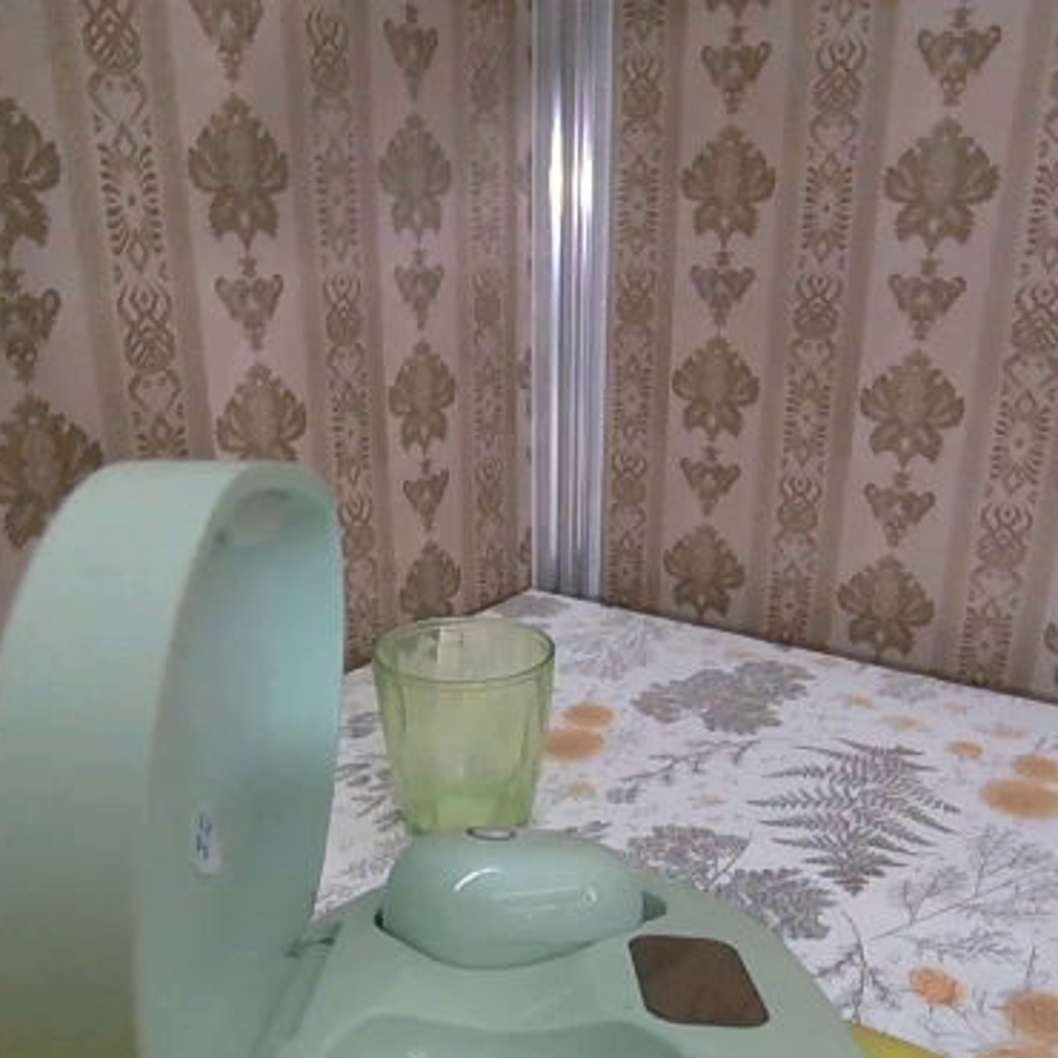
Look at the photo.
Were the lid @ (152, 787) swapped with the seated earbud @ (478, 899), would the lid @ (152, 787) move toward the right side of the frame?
Yes.

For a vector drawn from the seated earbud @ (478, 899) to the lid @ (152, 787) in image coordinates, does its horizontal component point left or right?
Left.

